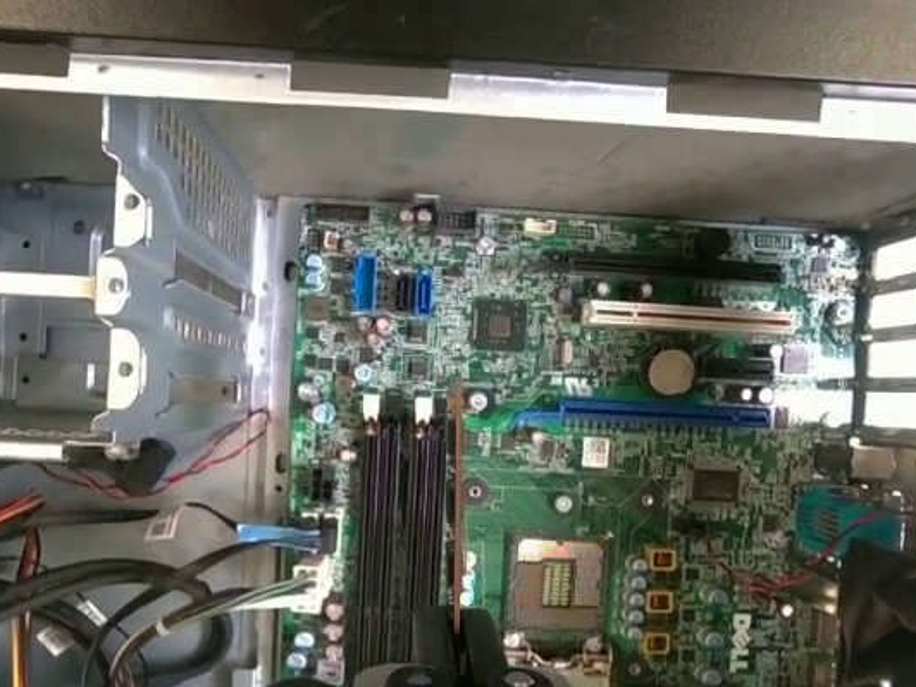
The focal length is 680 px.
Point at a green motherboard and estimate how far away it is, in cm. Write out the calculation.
Pixel: (648, 371)
Edge pixels: (292, 448), (821, 484)
Apparent span = √((821 - 292)² + (484 - 448)²) = 530 px
True span ≈ 23.2 cm
Depth = focal length × true span / apparent span = 680 × 23.2 / 530 = 29.8 cm
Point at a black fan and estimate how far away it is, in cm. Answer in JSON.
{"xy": [896, 606], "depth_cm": 22.5}
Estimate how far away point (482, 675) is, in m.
0.121
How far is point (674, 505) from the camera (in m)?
0.298
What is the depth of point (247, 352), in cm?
29.3
